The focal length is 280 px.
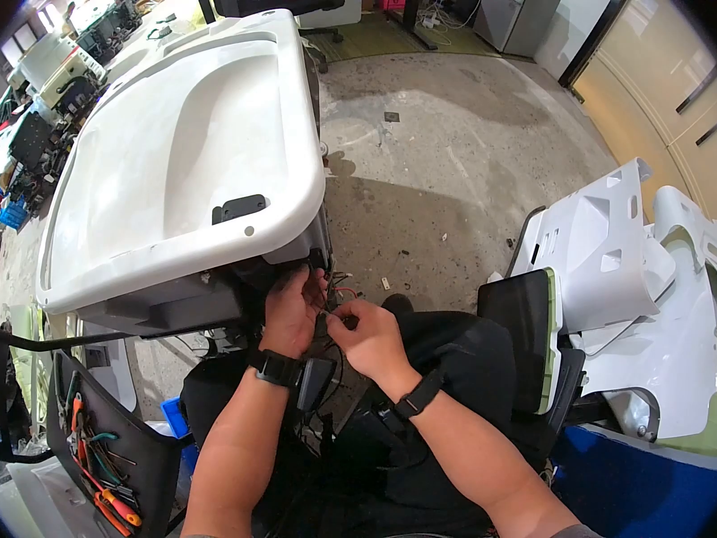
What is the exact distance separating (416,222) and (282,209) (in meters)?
0.765

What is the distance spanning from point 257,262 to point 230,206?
0.105 meters

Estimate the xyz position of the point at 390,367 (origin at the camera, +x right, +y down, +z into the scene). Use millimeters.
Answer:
(36, 107, 287)

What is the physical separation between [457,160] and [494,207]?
0.762 feet

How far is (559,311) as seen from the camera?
52.8 centimetres

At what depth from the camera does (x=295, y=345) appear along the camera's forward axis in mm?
315

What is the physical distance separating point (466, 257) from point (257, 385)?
789 mm

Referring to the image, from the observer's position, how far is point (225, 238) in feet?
0.613

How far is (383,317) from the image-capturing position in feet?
1.031

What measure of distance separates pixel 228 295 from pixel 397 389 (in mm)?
276

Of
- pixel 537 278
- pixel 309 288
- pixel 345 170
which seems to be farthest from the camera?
pixel 345 170

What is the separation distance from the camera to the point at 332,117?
102.4cm

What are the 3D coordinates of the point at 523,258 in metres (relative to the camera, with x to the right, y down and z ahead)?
(0.560, -0.042, 0.825)

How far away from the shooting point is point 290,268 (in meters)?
0.384

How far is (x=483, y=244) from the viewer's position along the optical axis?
89.9cm

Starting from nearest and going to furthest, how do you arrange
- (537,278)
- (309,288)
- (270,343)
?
1. (270,343)
2. (309,288)
3. (537,278)

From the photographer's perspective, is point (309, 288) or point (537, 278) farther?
point (537, 278)

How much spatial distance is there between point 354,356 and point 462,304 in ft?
2.114

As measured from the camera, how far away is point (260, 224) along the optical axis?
0.629ft

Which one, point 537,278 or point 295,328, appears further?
point 537,278

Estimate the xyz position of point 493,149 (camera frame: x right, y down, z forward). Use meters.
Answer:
(0.586, -0.528, 1.023)

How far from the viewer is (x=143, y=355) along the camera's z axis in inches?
28.77
